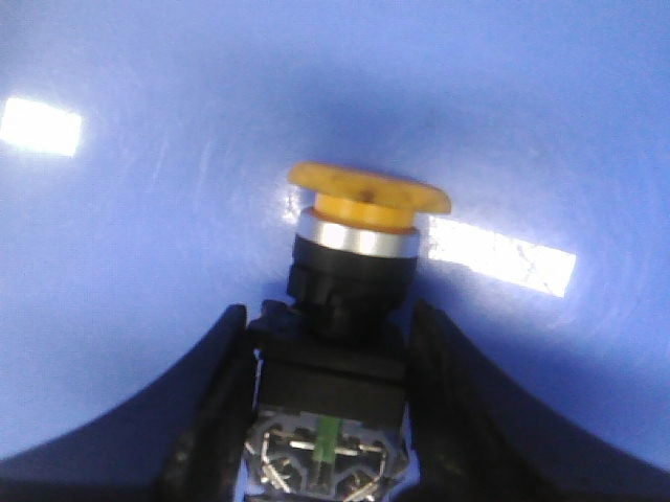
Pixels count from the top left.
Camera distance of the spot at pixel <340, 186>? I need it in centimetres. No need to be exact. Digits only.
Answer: 11
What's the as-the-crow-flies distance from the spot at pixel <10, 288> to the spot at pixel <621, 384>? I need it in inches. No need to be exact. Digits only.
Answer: 7
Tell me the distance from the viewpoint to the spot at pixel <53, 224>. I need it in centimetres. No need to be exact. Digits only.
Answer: 14
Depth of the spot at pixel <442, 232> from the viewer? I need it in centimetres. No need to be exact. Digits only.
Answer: 14
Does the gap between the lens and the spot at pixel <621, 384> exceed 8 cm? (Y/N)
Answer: Y.
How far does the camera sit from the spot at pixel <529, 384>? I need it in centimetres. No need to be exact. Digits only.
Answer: 14
